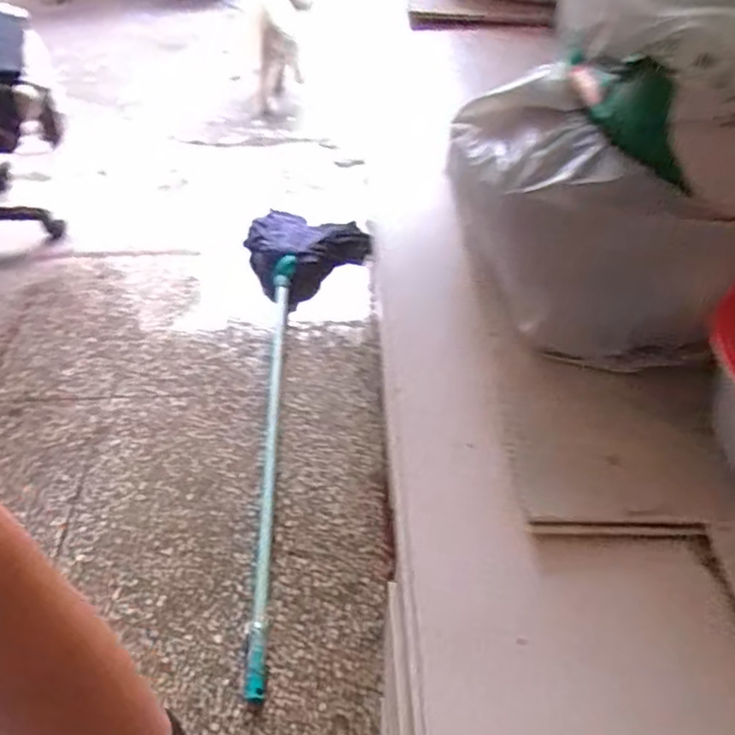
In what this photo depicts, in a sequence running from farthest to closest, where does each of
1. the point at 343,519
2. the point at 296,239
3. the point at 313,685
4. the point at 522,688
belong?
the point at 296,239 > the point at 343,519 > the point at 313,685 > the point at 522,688

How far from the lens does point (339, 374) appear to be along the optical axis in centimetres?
147.9

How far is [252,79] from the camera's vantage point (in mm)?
2242

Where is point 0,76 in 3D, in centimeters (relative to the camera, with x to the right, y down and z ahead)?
(-80.4, -63.7, 143.1)

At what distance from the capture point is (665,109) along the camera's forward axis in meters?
0.362

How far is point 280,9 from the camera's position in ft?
7.370

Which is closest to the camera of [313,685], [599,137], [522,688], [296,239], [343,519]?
[522,688]

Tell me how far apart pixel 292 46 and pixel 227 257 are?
68.5 cm

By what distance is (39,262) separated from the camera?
1.783m

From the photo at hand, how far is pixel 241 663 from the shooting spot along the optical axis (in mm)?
1065

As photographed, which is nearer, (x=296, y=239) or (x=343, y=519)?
(x=343, y=519)

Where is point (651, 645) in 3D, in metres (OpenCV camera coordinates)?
(0.143, 0.140, 0.328)

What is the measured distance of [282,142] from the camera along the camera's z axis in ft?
6.879

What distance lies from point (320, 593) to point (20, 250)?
1297 mm

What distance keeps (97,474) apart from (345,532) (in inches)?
20.38

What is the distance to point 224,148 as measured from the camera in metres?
2.157

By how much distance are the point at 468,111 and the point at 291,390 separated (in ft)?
3.322

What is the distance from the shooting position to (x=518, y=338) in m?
0.458

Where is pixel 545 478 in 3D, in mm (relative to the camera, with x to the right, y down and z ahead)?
(105, 65, 385)

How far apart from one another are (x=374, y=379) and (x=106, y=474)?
59.4 centimetres

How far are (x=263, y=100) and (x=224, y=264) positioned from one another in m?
0.621

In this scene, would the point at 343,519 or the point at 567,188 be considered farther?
the point at 343,519
